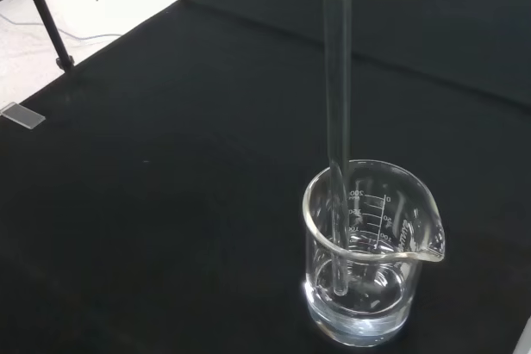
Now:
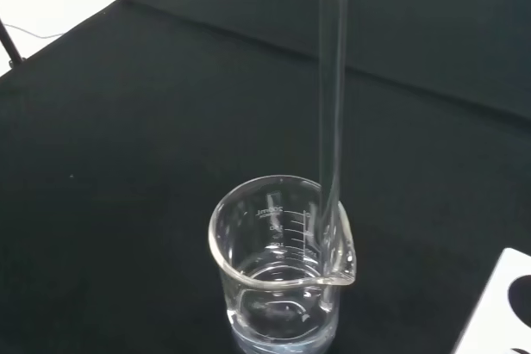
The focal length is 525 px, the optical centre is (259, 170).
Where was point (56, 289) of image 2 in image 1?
[137, 264]
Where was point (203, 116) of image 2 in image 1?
[266, 111]
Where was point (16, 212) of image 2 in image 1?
[95, 193]
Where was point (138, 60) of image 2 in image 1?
[201, 57]
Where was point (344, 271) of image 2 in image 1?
[433, 249]
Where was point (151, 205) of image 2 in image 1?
[221, 191]
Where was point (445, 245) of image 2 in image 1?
[509, 238]
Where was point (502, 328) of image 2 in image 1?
out of view
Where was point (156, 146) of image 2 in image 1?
[223, 137]
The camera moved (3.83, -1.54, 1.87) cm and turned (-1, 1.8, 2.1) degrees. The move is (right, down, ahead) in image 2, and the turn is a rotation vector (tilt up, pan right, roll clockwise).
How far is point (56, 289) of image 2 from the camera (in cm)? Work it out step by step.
Same point in image 1: (137, 264)
Lens distortion: small
Without the rotation = (137, 264) rotated by (1, -1.8, -2.1) degrees = (123, 260)
Shift in x = 123 − 56 = 67 px
Pixels from centre = 123 − 259 = -136 px
Depth = (focal length × move right − pixels from centre × move ahead) / shift = (525 × 3.83 − (-136) × 1.87) / 67 = (2010.75 − (-254.32)) / 67 = 2265.07 / 67 = 33.8 cm
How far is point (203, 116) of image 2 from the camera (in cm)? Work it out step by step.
Same point in image 1: (266, 111)
Lens distortion: small
Without the rotation = (266, 111) rotated by (1, -1.8, -2.1) degrees = (247, 102)
Shift in x = 247 − 203 = 44 px
Pixels from centre = 247 − 259 = -12 px
Depth = (focal length × move right − pixels from centre × move ahead) / shift = (525 × 3.83 − (-12) × 1.87) / 44 = (2010.75 − (-22.44)) / 44 = 2033.19 / 44 = 46.2 cm
